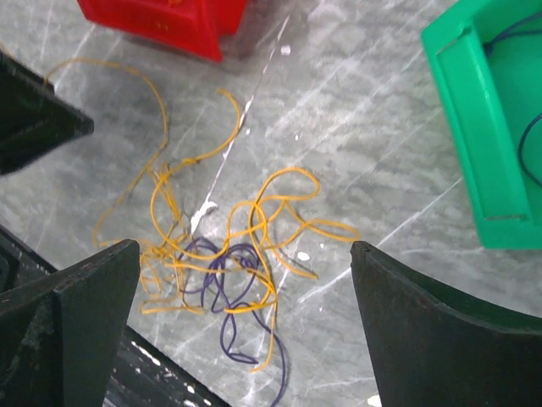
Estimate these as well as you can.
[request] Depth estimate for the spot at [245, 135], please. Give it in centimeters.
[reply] 26.6 centimeters.
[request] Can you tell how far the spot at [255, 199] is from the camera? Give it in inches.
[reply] 10.5 inches.
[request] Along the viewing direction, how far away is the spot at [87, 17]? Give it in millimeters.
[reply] 267 millimeters.
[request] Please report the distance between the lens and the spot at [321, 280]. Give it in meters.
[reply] 0.254 meters.
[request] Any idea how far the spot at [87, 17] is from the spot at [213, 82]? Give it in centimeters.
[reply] 10.7 centimeters.
